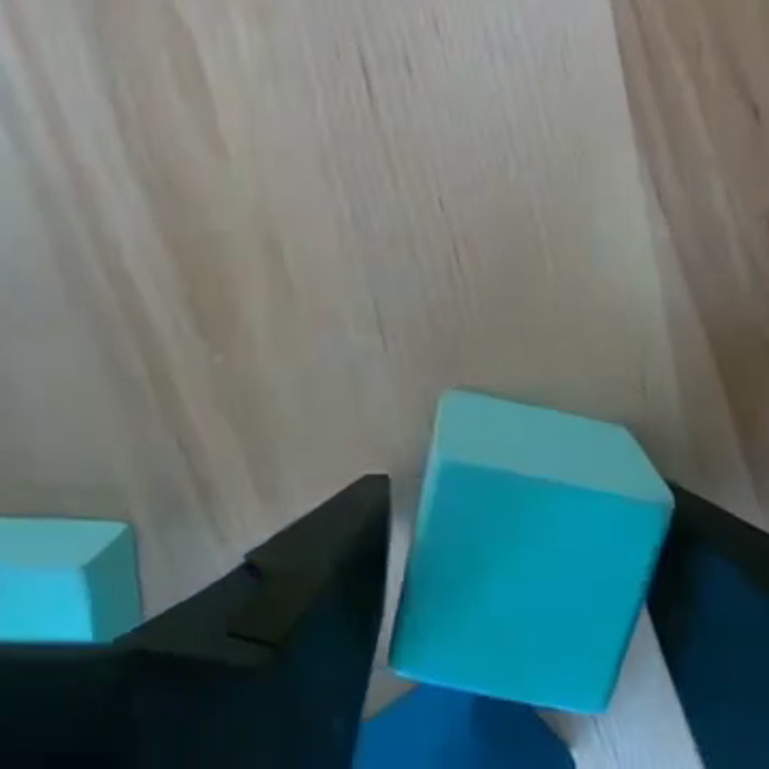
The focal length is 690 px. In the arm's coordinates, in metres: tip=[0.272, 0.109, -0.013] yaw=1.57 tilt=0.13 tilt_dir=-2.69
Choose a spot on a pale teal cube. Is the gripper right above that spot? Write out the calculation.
Pale teal cube: pixel (530, 556)
Where the gripper would land: (524, 512)
Error right in the picture ≈ 0.000 m
Error up in the picture ≈ 0.006 m (as if seen from straight overhead; perspective puts the point's pixel below the landing spot)
Picture right, in the arm's axes = (cos(yaw), sin(yaw)) = (cos(1.57), sin(1.57)) = (0.001, 1.000)
Picture up, in the arm's axes = (-sin(yaw), cos(yaw)) = (-1.000, 0.001)
Move = error right × picture right + error up × picture up = 0.000 × (0.001, 1.000) + 0.006 × (-1.000, 0.001) = (-0.006, 0.000) m
Goal = tip + move = (0.272, 0.109) + (-0.006, 0.000) = (0.266, 0.109) m
Distance to move = √((-0.006)² + 0.000²) = 0.006 m
Lined up (within 0.02 m)? 0.006 < 0.02, so yes
